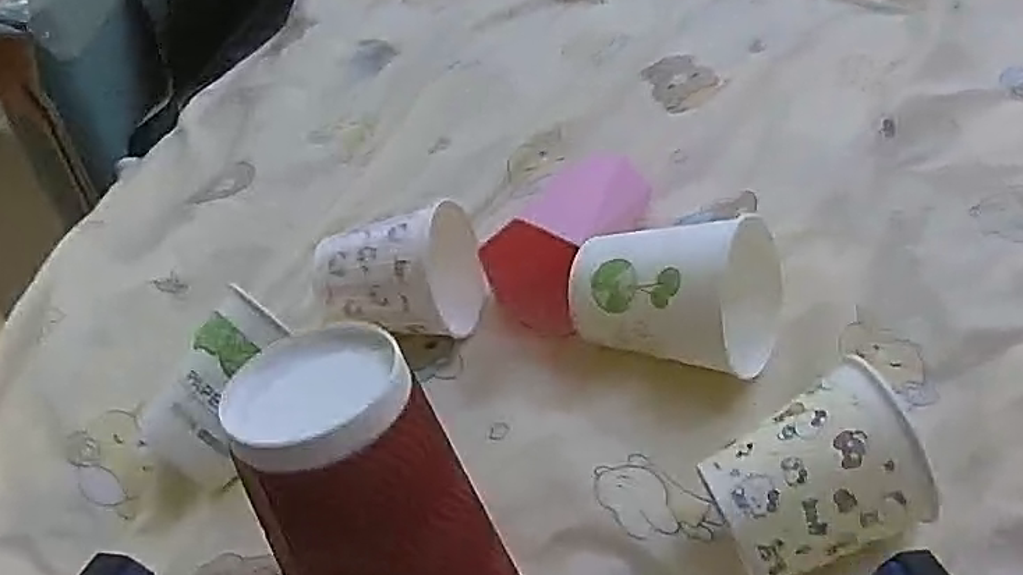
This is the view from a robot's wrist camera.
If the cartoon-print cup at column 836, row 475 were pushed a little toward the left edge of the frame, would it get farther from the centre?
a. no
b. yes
a
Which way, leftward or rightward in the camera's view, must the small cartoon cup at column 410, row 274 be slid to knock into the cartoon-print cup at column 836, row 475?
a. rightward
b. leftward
a
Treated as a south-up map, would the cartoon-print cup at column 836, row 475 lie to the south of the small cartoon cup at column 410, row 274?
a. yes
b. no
b
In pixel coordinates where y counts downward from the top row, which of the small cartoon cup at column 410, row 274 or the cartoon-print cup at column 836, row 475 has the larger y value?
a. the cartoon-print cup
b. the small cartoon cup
a
